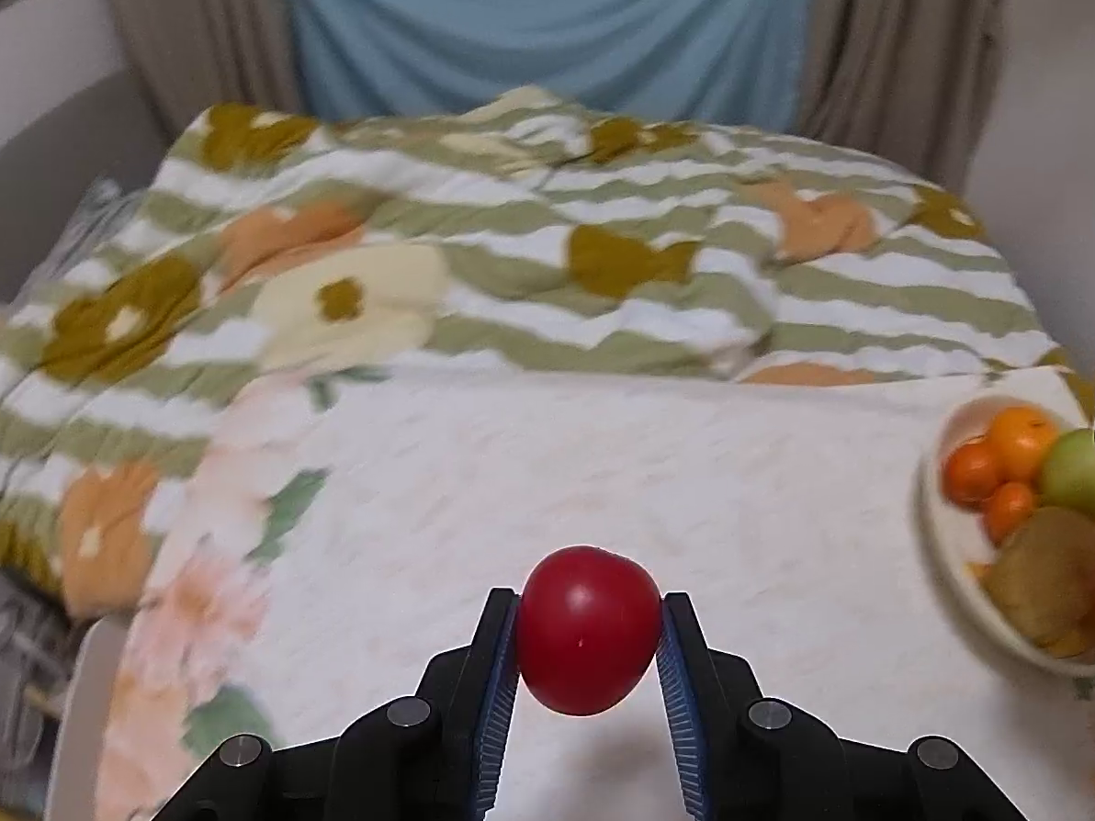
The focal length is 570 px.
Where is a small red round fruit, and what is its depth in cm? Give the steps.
Pixel: (592, 607)
Edges: (518, 610), (653, 655)
Size in pixels = sqrt((653 - 518)**2 + (655 - 610)**2) = 142 px
Real size ~ 2.8 cm
Distance = focal length * real size / size in pixels = 570 * 2.8 / 142 = 11.2 cm
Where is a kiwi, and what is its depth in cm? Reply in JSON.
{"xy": [1045, 579], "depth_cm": 19.8}
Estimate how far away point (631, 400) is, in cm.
34.4
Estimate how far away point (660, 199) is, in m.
0.839
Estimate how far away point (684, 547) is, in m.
0.284
